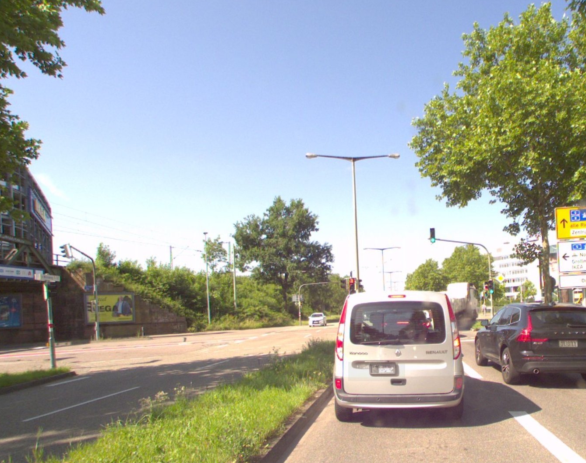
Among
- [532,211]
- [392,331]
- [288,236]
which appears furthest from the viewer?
[288,236]

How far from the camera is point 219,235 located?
60.5 m

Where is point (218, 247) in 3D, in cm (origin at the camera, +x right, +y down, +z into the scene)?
(-930, 230, 6027)

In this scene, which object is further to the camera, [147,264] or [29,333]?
[147,264]

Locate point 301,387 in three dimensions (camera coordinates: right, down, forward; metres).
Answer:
(0.13, 2.42, 6.54)

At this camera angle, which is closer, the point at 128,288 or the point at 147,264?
the point at 128,288

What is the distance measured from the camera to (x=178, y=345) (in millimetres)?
27512

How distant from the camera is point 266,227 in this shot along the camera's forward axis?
247 ft

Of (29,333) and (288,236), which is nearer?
(29,333)

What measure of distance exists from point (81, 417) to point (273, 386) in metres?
3.14

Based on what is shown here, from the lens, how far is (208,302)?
1932 inches

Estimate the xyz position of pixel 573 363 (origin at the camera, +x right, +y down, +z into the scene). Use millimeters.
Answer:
(4848, 2181, 6331)

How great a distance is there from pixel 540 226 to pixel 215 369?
17.9 meters

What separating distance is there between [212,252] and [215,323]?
14853 millimetres

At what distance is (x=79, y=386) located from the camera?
39.1ft

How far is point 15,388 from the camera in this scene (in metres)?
12.1

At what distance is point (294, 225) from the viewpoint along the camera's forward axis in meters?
73.4

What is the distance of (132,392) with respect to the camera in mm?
9702

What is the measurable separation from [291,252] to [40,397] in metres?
63.2

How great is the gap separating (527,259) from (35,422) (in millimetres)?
17861

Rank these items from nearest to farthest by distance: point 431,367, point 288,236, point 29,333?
point 431,367, point 29,333, point 288,236

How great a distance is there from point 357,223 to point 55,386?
16.2 meters

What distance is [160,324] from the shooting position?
44.1 m
